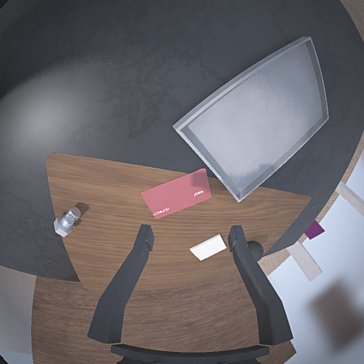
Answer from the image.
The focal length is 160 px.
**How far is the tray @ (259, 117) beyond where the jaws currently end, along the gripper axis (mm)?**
112 millimeters

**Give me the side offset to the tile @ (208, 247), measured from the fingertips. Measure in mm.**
right: 35 millimeters

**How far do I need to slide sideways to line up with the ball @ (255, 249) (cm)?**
right: 14.6 centimeters

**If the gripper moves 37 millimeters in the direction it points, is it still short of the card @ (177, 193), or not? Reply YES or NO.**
YES

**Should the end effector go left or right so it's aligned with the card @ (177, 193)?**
left

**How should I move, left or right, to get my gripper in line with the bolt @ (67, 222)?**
left

